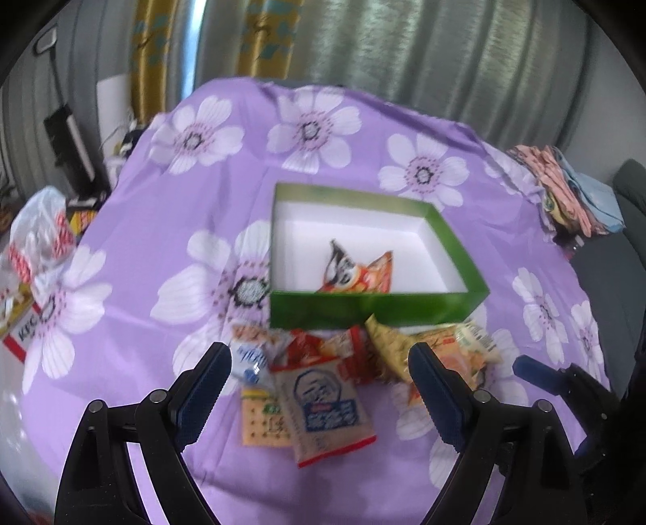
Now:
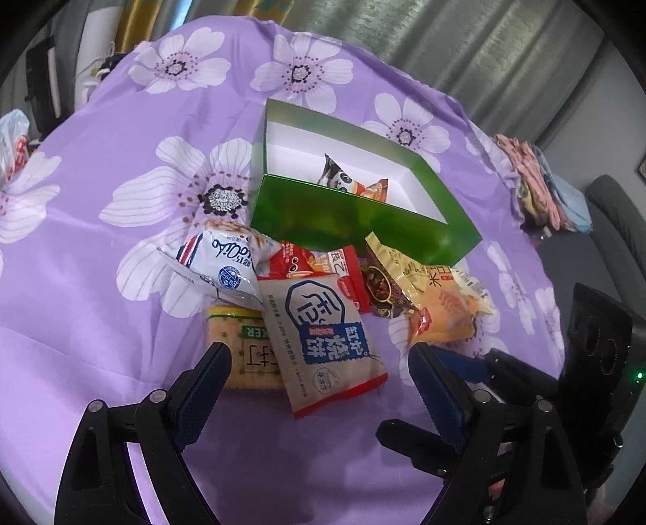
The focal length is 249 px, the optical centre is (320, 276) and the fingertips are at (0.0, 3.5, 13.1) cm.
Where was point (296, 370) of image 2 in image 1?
[299, 437]
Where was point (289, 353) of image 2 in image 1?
[295, 426]
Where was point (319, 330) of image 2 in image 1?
[319, 407]
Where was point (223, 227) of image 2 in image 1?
[244, 337]
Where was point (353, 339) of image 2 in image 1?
[346, 412]
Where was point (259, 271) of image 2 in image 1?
[277, 362]
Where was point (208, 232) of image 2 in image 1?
[233, 342]
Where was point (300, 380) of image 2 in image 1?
[302, 443]
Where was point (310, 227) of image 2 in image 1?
[320, 315]
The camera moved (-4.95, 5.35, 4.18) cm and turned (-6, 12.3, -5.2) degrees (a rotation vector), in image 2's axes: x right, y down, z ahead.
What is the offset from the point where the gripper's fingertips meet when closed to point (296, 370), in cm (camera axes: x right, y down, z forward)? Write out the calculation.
Same point in image 1: (299, 437)
Lens distortion: too large to triangulate
Depth ≈ 12.6 cm
Right of the camera ≈ -1.3 cm
Down from the camera ≈ 5.1 cm
From the fingertips = (right, down, depth) - fingertips = (-1.3, 5.1, 12.6) - (0.0, 3.5, 13.1) = (-1.3, 1.6, -0.5) cm
Between the fingers? maybe
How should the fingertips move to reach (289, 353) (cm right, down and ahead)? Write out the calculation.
Same point in image 1: (295, 426)
Lens distortion: too large to triangulate
Depth ≈ 13.0 cm
Right of the camera ≈ -1.7 cm
Down from the camera ≈ 4.2 cm
From the fingertips = (right, down, depth) - fingertips = (-1.7, 4.2, 13.0) - (0.0, 3.5, 13.1) = (-1.7, 0.7, -0.1) cm
Between the fingers? yes
